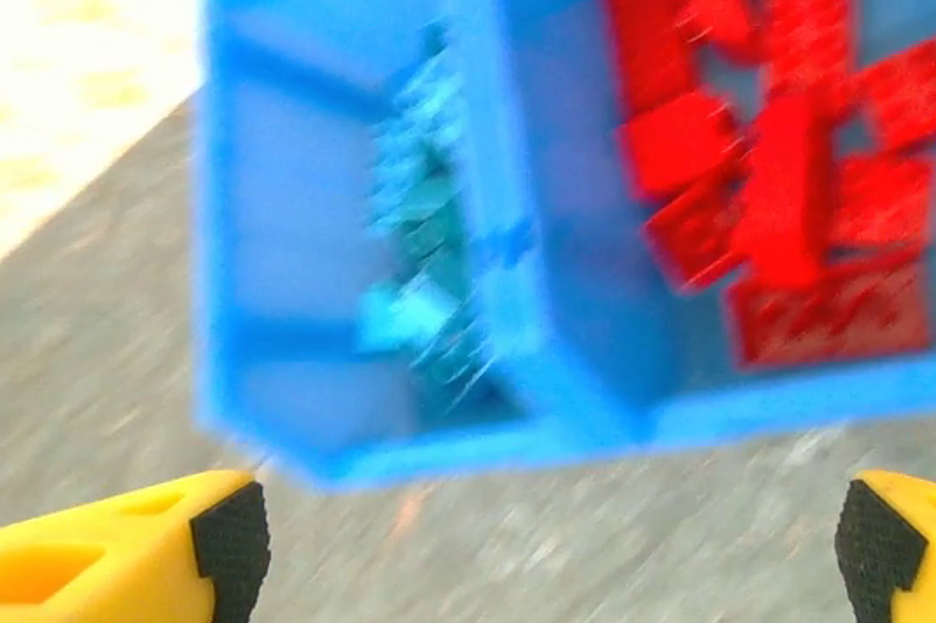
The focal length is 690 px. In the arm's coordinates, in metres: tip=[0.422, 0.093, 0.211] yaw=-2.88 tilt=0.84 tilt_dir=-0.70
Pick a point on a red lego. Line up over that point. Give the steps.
Red lego: pixel (917, 93)
Spot straight below the gripper: (795, 435)
Gap right in the image ~ 0.042 m
Gap up in the image ~ 0.114 m
Image right, in the arm's axes = (cos(yaw), sin(yaw)) = (cos(-2.88), sin(-2.88)) = (-0.966, -0.259)
Image up, in the arm's axes = (-sin(yaw), cos(yaw)) = (0.259, -0.966)
Move = gap right * image right + gap up * image up = 0.042 * (-0.966, -0.259) + 0.114 * (0.259, -0.966) = (-0.011, -0.121) m
Goal = tip + move = (0.422, 0.093) + (-0.011, -0.121) = (0.411, -0.028) m
Length of the move = sqrt((-0.011)**2 + (-0.121)**2) = 0.121 m
Lined up to begin with (within 0.02 m)? 0.121 >= 0.02, so no
